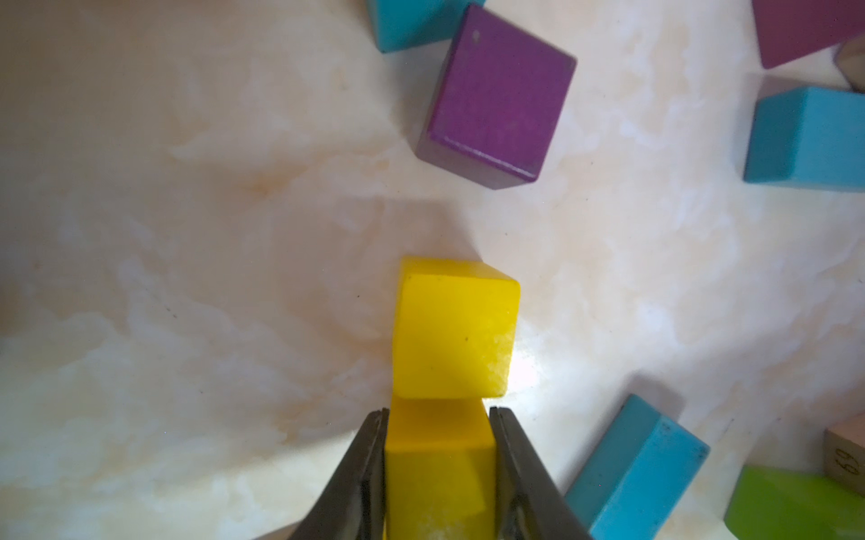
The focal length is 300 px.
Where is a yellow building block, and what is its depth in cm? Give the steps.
Location: (457, 304)
Edges: (394, 325), (513, 337)
Apparent size = √((513 - 394)² + (337 - 325)²) = 120 px
Physical size ≈ 3.1 cm
Distance = focal length · physical size / apparent size = 300 · 3.1 / 120 = 7.8 cm
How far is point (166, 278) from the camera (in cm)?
9.0
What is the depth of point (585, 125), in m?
0.105
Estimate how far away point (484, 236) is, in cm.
10.5
